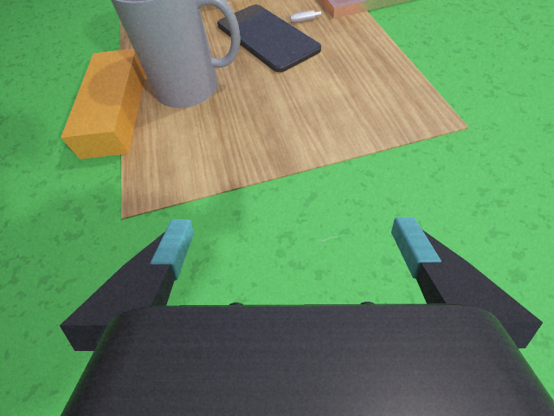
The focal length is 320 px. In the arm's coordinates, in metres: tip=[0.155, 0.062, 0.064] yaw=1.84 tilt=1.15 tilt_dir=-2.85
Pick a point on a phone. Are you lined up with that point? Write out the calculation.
Phone: at (272, 38)
Going straight down, the gripper lands at: (296, 302)
Offset right in the picture ≈ -0.020 m
Offset up in the picture ≈ 0.347 m
Picture right, in the arm's axes = (cos(yaw), sin(yaw)) = (cos(1.84), sin(1.84)) = (-0.266, 0.964)
Picture up, in the arm's axes = (-sin(yaw), cos(yaw)) = (-0.964, -0.266)
Move = offset right × picture right + offset up × picture up = -0.020 × (-0.266, 0.964) + 0.347 × (-0.964, -0.266) = (-0.329, -0.112) m
New position = tip + move = (0.155, 0.062) + (-0.329, -0.112) = (-0.174, -0.050) m
Length of the move = √((-0.329)² + (-0.112)²) = 0.348 m
Lined up (within 0.02 m)? 0.348 ≥ 0.02, so no
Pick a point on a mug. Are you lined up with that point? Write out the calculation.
Mug: at (176, 47)
Going straight down, the gripper lands at: (296, 302)
Offset right in the picture ≈ -0.110 m
Offset up in the picture ≈ 0.234 m
Picture right, in the arm's axes = (cos(yaw), sin(yaw)) = (cos(1.84), sin(1.84)) = (-0.266, 0.964)
Picture up, in the arm's axes = (-sin(yaw), cos(yaw)) = (-0.964, -0.266)
Move = offset right × picture right + offset up × picture up = -0.110 × (-0.266, 0.964) + 0.234 × (-0.964, -0.266) = (-0.196, -0.168) m
New position = tip + move = (0.155, 0.062) + (-0.196, -0.168) = (-0.041, -0.106) m
Length of the move = √((-0.196)² + (-0.168)²) = 0.258 m
Lined up (within 0.02 m)? 0.258 ≥ 0.02, so no
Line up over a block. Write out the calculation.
Block: at (106, 106)
Going straight down, the gripper lands at: (296, 302)
Offset right in the picture ≈ -0.193 m
Offset up in the picture ≈ 0.200 m
Picture right, in the arm's axes = (cos(yaw), sin(yaw)) = (cos(1.84), sin(1.84)) = (-0.266, 0.964)
Picture up, in the arm's axes = (-sin(yaw), cos(yaw)) = (-0.964, -0.266)
Move = offset right × picture right + offset up × picture up = -0.193 × (-0.266, 0.964) + 0.200 × (-0.964, -0.266) = (-0.141, -0.239) m
New position = tip + move = (0.155, 0.062) + (-0.141, -0.239) = (0.014, -0.177) m
Length of the move = √((-0.141)² + (-0.239)²) = 0.277 m
Lined up already (within 0.02 m)? 0.277 ≥ 0.02, so no
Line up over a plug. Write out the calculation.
Plug: at (304, 16)
Going straight down, the gripper lands at: (296, 302)
Offset right in the picture ≈ 0.025 m
Offset up in the picture ≈ 0.396 m
Picture right, in the arm's axes = (cos(yaw), sin(yaw)) = (cos(1.84), sin(1.84)) = (-0.266, 0.964)
Picture up, in the arm's axes = (-sin(yaw), cos(yaw)) = (-0.964, -0.266)
Move = offset right × picture right + offset up × picture up = 0.025 × (-0.266, 0.964) + 0.396 × (-0.964, -0.266) = (-0.388, -0.081) m
New position = tip + move = (0.155, 0.062) + (-0.388, -0.081) = (-0.233, -0.019) m
Length of the move = √((-0.388)² + (-0.081)²) = 0.396 m
Lined up already (within 0.02 m)? 0.396 ≥ 0.02, so no
